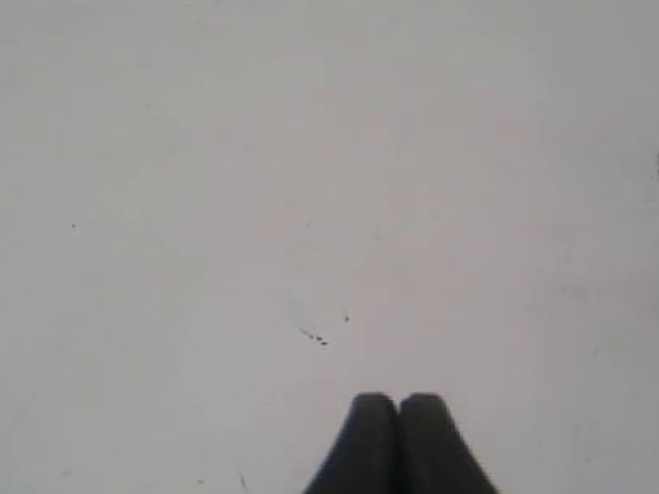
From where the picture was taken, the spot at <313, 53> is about 54 centimetres away.
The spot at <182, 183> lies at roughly 43 centimetres from the camera.
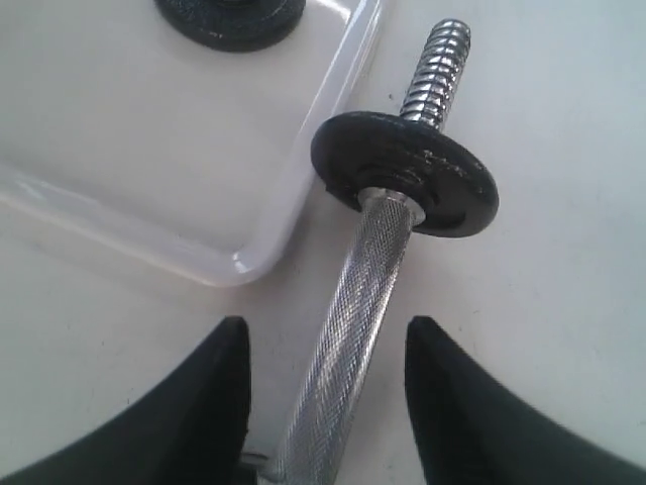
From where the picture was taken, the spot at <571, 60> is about 36 centimetres away.
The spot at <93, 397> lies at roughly 23 centimetres from the camera.
